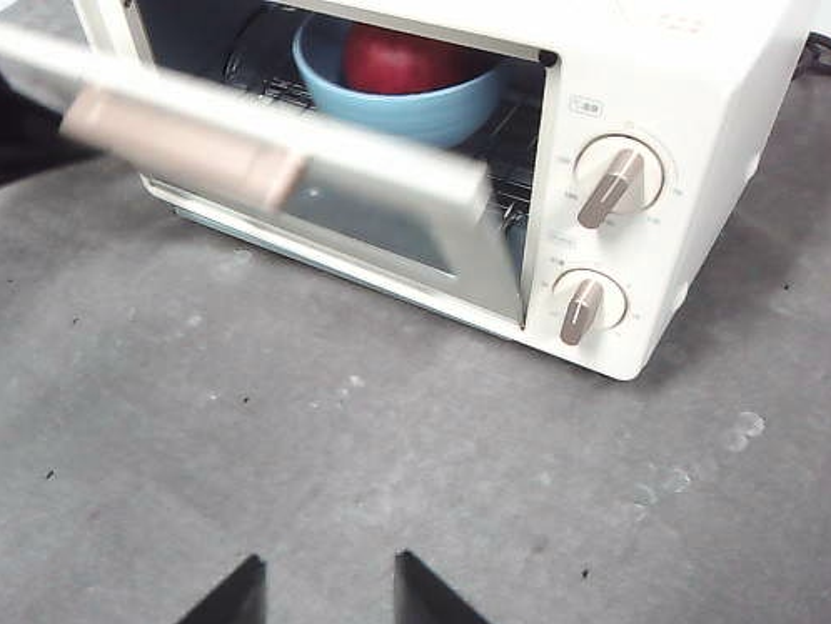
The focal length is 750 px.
[request] Is the closest approach of the TCP's axis to the blue bowl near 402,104 within 4 centimeters? Write 1 for yes and 0 for no.
[reply] 0
[request] left/right distance from the fingertips to the red apple
Use cm. A rough figure will do.
[reply] Probably 4 centimeters to the right.
[request] Give me the depth of the red apple. Use cm. A rough figure will do.
[reply] Somewhere near 38 centimeters.
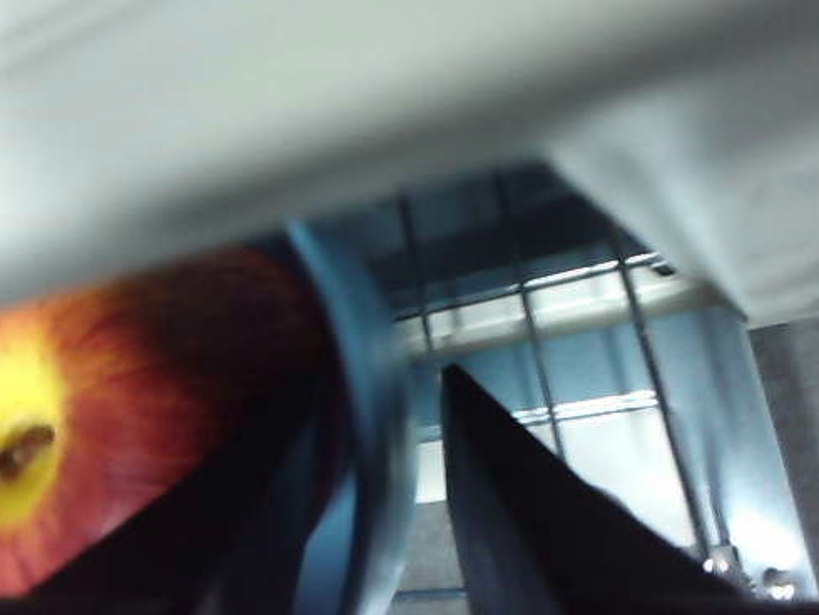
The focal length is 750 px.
[request] left/right distance from the fingertips to the apple near 79,432
Use cm. A rough figure will do.
[reply] Probably 4 centimeters to the left.
[request] Give me the depth of the apple near 79,432. Use cm. A rough figure will do.
[reply] Somewhere near 11 centimeters.
